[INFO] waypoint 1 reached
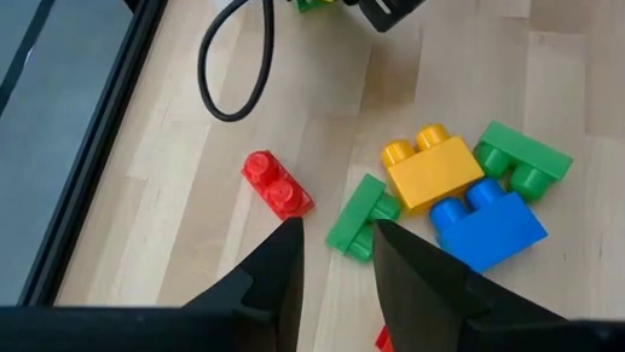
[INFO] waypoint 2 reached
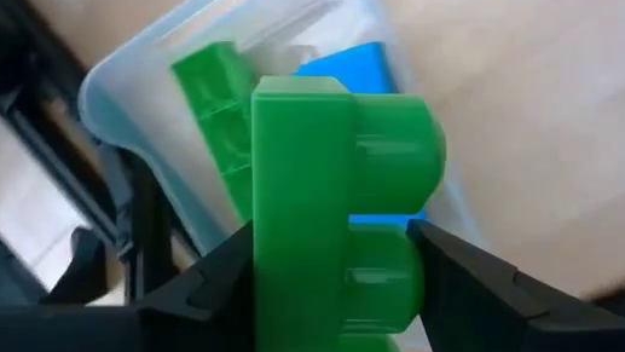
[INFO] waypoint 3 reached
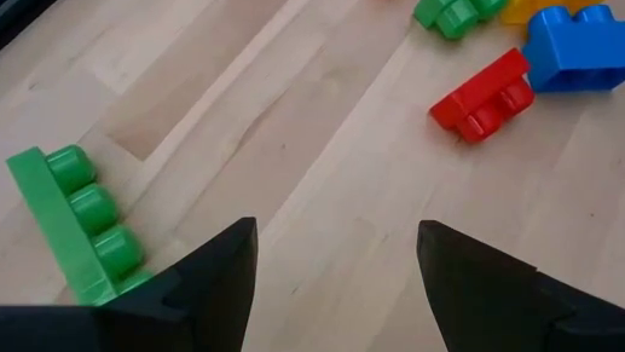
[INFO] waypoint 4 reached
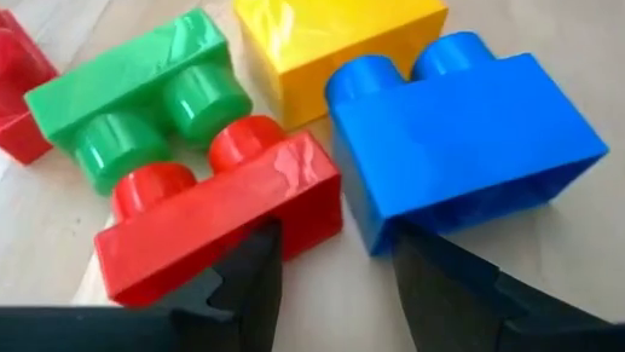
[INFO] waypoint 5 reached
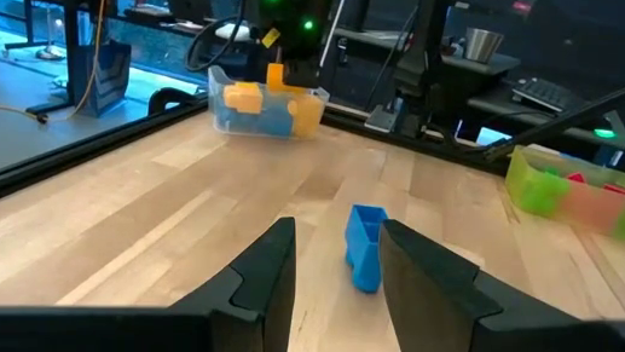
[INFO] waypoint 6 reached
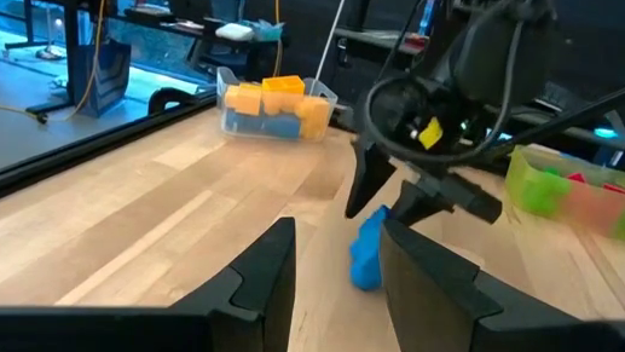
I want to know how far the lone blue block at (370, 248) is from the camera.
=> 36.6 cm.
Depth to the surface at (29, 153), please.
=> 203.7 cm.
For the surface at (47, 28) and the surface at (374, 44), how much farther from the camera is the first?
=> 226.3 cm.
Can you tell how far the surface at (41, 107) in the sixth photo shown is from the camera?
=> 256.0 cm.
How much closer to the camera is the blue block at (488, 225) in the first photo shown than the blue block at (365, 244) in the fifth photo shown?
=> 6.5 cm.
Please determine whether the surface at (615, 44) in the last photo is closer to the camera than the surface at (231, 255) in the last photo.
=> No.
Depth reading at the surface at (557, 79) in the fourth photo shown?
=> 15.9 cm.
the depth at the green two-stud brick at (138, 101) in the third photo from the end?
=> 12.1 cm.
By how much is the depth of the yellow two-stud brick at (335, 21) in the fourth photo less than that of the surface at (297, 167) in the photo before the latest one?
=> 44.5 cm.
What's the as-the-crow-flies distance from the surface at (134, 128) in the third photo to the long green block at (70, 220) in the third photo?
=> 7.9 cm.
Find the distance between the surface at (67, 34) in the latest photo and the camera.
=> 250.6 cm.
